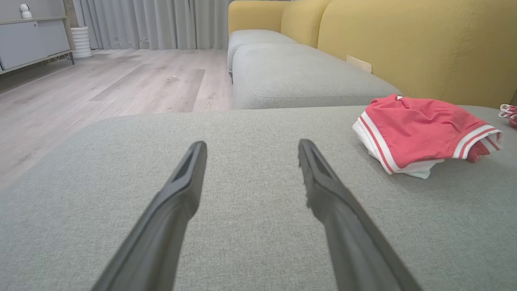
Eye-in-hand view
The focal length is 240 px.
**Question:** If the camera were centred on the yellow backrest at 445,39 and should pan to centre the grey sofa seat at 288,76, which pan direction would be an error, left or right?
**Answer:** Right.

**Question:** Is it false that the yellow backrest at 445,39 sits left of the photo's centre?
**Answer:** Yes.

